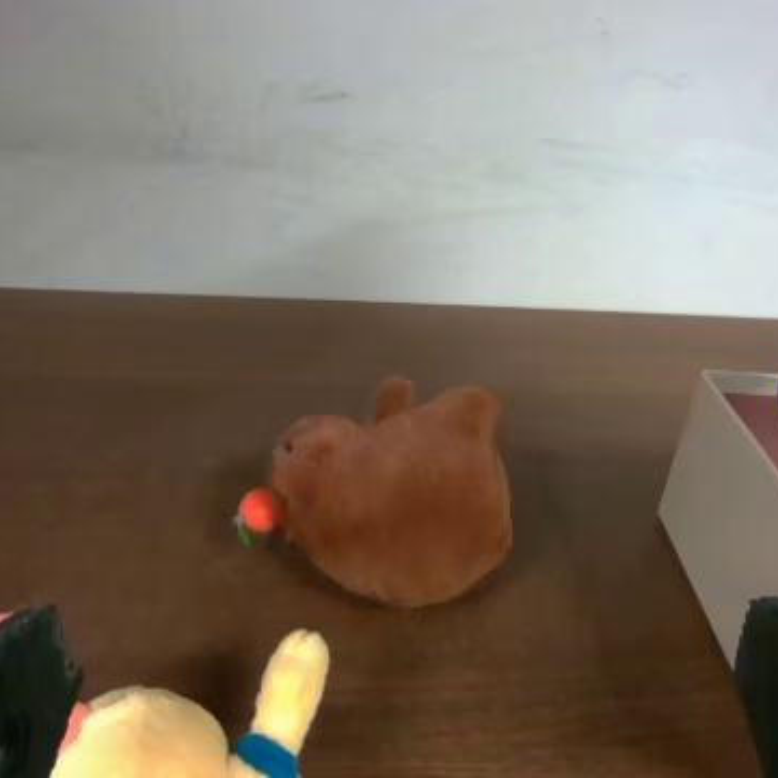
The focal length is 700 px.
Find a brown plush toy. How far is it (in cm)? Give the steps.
Location: (390, 500)
Edge pixels: (301, 420), (509, 545)
Size in the image = sqrt((509 - 301)^2 + (545 - 420)^2) = 243 px
True size: about 11.0 cm
Distance from the camera = focal length * true size / size in the image = 700 * 11.0 / 243 = 31.7 cm
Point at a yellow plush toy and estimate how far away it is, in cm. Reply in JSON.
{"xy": [148, 735], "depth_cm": 19.8}
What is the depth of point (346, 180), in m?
0.575
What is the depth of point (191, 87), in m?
0.534
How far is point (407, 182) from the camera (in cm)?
57.7
